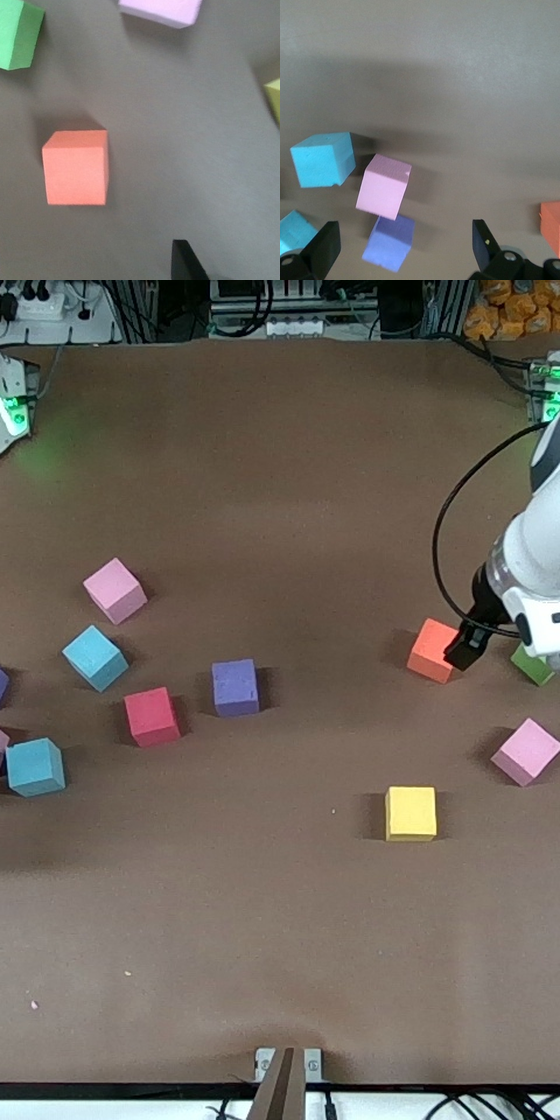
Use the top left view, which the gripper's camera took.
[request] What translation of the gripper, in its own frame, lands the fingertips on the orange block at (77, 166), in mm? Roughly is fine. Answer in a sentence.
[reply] Getting the fingertips onto the orange block at (77, 166) requires moving 16mm left, 27mm up and 126mm forward.
